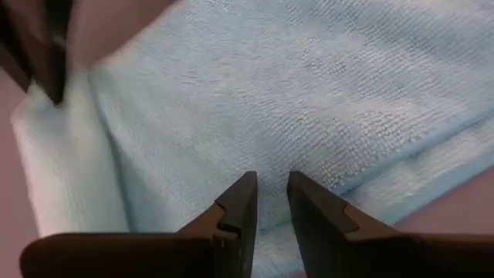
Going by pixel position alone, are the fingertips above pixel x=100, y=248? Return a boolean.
true
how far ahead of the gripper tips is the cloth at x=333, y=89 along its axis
2.5 cm
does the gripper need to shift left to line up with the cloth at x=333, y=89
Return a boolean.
false
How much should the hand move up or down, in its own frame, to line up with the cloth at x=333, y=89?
3.6 cm up
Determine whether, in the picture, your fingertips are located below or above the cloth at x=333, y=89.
below
